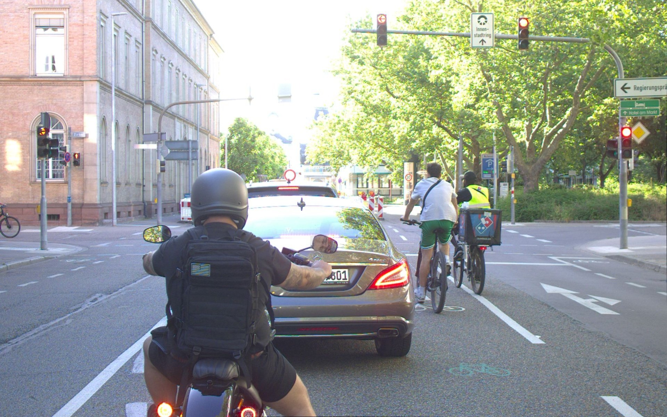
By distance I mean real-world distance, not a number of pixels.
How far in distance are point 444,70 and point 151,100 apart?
48.5 feet

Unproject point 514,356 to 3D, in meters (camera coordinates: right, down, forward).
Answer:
(1.68, 1.39, 10.89)

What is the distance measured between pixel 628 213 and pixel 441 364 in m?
43.4

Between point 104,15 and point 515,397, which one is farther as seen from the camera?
point 104,15

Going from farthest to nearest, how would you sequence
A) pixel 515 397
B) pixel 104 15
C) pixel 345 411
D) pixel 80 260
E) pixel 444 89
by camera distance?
1. pixel 444 89
2. pixel 104 15
3. pixel 80 260
4. pixel 515 397
5. pixel 345 411

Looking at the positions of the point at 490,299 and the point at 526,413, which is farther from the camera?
the point at 490,299

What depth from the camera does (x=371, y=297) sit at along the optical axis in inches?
372

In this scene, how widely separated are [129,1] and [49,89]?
280 inches

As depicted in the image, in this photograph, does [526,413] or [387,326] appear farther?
[387,326]

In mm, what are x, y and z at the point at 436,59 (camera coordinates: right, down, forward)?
(5333, -7303, 60515)

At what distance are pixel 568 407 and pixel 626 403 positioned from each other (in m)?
0.44

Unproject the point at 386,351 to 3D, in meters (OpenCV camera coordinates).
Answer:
(0.49, 1.30, 10.62)

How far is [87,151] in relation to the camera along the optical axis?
158 feet

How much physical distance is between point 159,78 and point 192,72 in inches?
558

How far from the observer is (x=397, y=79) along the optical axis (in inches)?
2954

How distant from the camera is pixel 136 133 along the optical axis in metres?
55.3

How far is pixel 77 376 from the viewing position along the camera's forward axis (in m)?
9.83

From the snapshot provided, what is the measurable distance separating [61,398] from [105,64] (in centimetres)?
4082

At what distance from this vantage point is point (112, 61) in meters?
50.6

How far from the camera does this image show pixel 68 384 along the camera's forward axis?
368 inches

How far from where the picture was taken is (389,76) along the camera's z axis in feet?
251

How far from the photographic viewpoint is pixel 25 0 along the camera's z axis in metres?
48.3

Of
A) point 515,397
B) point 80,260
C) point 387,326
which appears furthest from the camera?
point 80,260
